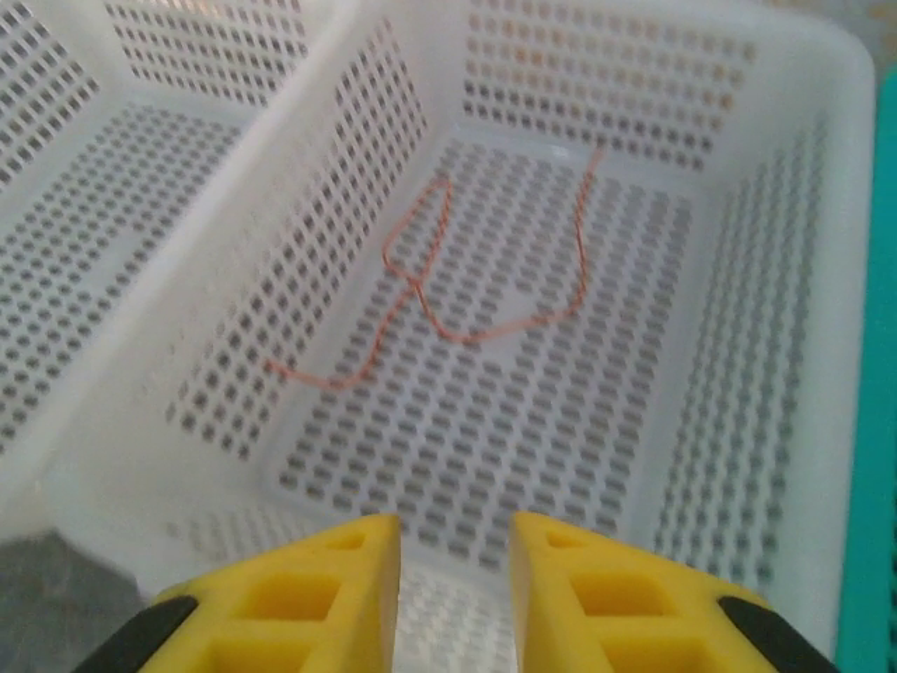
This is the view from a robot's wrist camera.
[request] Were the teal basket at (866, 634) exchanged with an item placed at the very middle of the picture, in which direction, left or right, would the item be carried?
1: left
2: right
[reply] 2
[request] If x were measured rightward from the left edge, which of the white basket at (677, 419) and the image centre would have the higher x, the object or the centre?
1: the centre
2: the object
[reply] 2
